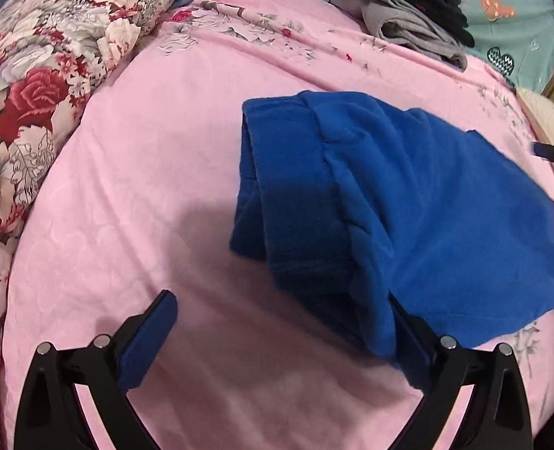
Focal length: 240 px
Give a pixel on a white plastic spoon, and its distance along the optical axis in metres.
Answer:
I can't find the white plastic spoon in this picture.
Along the viewing direction, how far away is the pink bedsheet at <155, 171>, in metres? Roughly is fine.
Answer:
0.15 m
